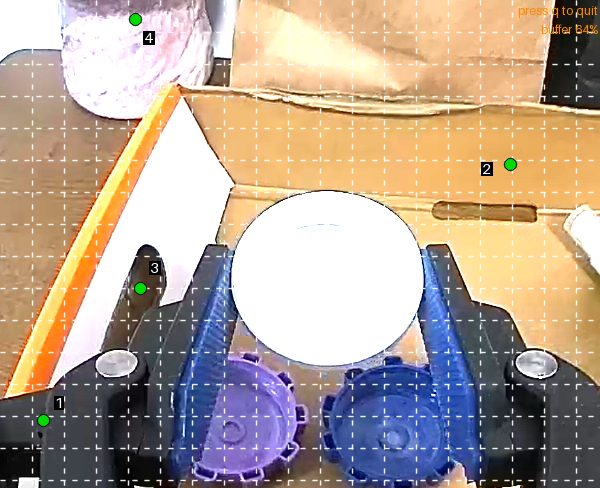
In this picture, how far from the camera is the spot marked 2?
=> 264 mm
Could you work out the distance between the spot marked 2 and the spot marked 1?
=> 246 mm
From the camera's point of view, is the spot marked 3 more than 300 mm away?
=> Nope
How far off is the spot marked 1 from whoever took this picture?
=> 77 mm
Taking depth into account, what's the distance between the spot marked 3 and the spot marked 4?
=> 178 mm
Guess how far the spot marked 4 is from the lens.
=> 299 mm
